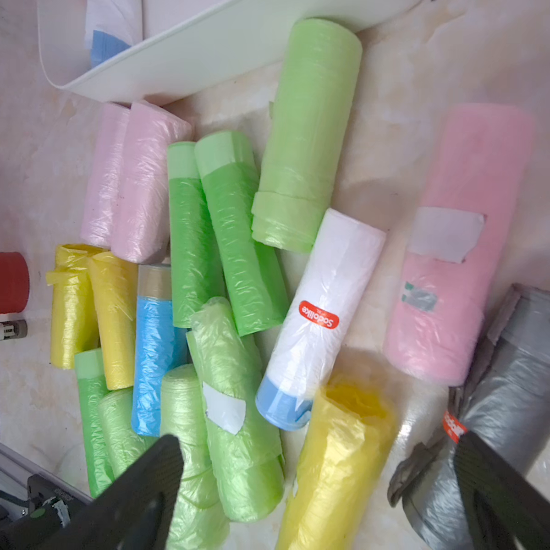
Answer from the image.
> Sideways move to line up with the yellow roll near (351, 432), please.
right: 0.023 metres
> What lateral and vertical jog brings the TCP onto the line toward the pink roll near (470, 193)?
right: 0.075 metres, up: 0.055 metres
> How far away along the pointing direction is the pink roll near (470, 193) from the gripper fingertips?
~0.088 metres
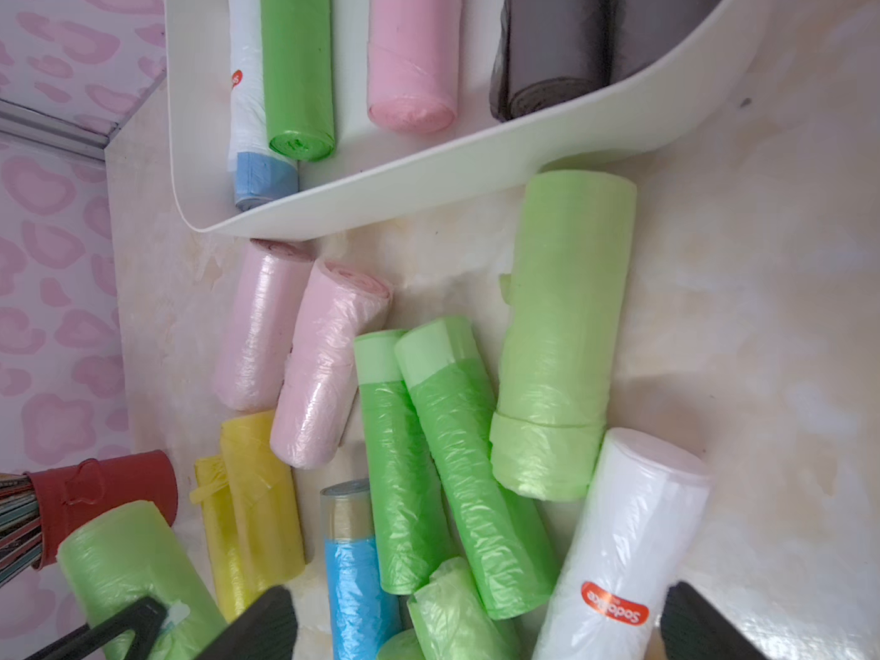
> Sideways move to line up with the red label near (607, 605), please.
right: 0.058 metres
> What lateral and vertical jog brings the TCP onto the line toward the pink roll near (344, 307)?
left: 0.080 metres, up: 0.004 metres
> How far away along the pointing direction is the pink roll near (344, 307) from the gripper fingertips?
~0.186 metres
